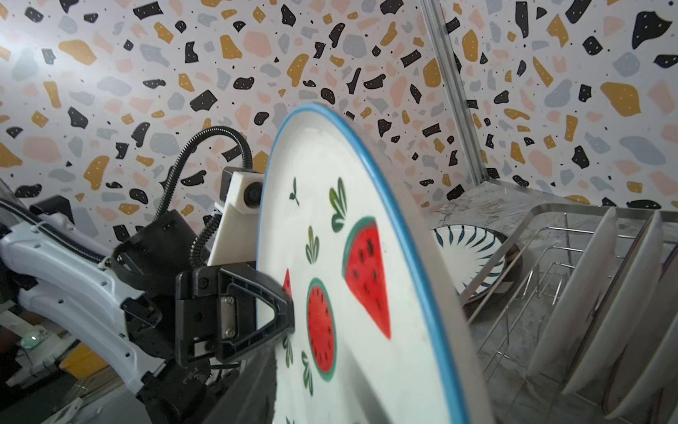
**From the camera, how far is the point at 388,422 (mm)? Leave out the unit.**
81

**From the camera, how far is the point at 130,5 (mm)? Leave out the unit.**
587

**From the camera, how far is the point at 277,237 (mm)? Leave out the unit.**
202

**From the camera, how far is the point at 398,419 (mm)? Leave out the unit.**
75

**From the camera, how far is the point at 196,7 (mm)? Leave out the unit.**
609

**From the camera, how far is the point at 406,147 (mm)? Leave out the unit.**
765

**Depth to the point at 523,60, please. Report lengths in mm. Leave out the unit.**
520

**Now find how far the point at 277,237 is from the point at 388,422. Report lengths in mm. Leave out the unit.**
139

